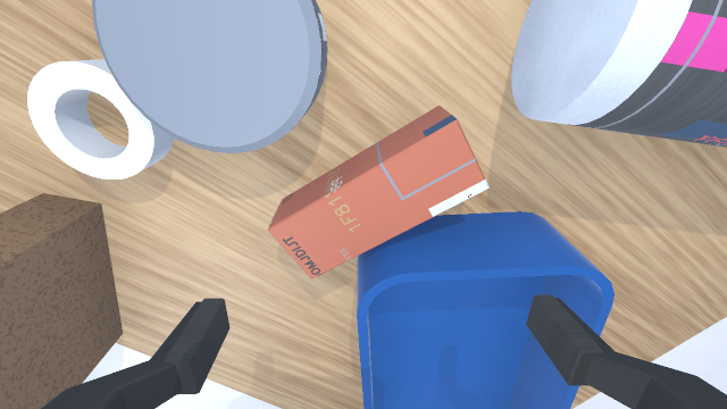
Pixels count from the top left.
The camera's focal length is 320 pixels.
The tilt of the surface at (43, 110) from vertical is 90 deg.
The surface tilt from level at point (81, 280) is 90 deg.
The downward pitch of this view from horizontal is 63 deg.
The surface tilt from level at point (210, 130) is 0 deg.
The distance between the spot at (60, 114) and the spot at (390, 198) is 15.8 centimetres.
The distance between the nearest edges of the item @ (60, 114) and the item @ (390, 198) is 6.4 centimetres.
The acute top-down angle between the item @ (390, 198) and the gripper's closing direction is 33 deg.
